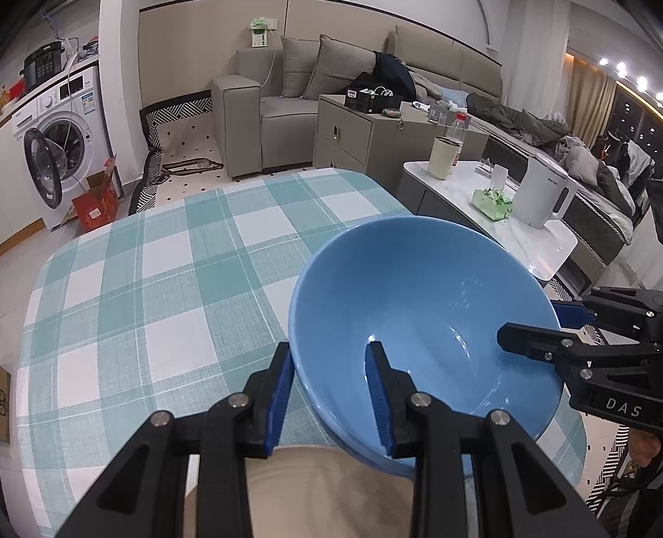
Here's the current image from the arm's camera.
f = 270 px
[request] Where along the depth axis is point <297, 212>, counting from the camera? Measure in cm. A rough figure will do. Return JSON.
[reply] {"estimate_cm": 41}
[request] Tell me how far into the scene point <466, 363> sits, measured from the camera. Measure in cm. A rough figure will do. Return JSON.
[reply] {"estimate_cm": 17}
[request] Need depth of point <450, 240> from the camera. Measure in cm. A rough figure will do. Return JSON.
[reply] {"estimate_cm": 19}
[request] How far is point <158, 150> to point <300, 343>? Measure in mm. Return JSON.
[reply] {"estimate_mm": 2087}
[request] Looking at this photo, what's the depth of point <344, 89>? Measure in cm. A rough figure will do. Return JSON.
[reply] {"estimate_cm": 140}
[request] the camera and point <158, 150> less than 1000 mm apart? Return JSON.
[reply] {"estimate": false}
